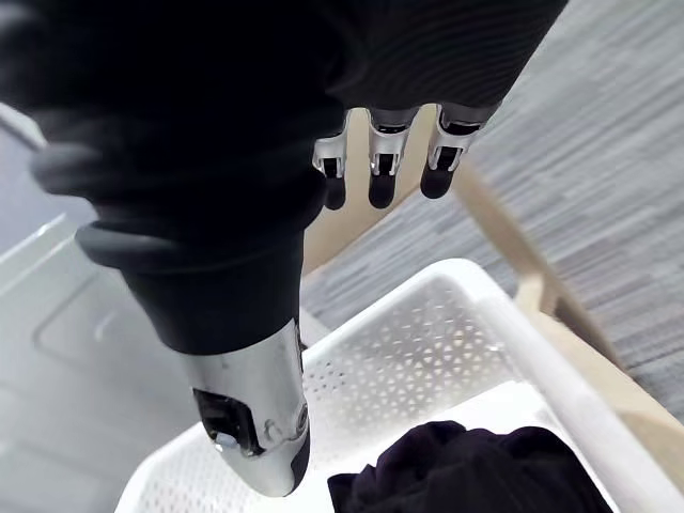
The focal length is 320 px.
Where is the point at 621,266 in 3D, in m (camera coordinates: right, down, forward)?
(0.605, -0.004, 0.677)

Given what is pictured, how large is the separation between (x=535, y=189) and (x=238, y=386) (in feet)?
3.86

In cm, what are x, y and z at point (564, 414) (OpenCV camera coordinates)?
(8.3, 5.3, 11.6)

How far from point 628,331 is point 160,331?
78.3 centimetres

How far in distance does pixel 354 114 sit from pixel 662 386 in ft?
2.12

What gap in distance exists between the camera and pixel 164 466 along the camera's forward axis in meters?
0.28

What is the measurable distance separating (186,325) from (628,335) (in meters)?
0.78

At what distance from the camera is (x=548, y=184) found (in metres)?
0.99

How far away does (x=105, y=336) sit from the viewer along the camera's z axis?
15.54 inches

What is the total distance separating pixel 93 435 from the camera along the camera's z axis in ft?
1.11

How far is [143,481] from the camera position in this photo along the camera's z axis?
0.28 m

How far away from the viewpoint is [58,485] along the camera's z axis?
29.9cm

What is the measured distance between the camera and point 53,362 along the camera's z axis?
1.128ft

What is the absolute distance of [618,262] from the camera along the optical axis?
68.6 cm

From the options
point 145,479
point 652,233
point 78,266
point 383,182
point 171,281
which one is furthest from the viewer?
point 652,233

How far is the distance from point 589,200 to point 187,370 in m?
1.06

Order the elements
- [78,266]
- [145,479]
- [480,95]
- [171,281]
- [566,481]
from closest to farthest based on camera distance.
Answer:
[171,281]
[480,95]
[566,481]
[145,479]
[78,266]

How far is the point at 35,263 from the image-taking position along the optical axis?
376 mm

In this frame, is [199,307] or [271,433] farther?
[271,433]

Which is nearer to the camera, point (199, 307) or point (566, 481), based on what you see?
point (199, 307)

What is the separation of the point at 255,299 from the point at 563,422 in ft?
0.40

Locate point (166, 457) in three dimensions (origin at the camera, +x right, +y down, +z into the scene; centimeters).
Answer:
(-14.5, 16.3, 27.6)

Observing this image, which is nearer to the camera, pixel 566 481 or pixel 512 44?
pixel 512 44
